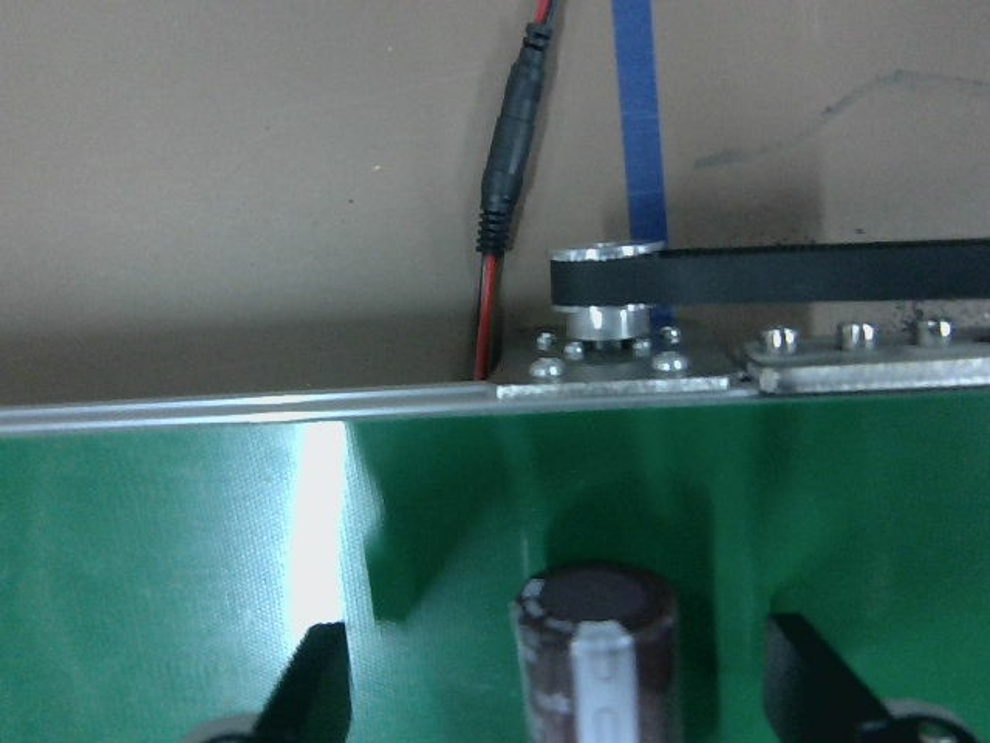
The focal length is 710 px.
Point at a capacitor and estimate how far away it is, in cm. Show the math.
Position in the image: (596, 626)
Edge pixels: (521, 654), (675, 652)
Apparent span = √((675 − 521)² + (654 − 652)²) = 154 px
Real span ≈ 2.8 cm
Depth = focal length × real span / apparent span = 710 × 2.8 / 154 = 12.9 cm
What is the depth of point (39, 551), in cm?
16.1
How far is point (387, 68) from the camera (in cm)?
19.6
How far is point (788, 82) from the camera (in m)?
0.18
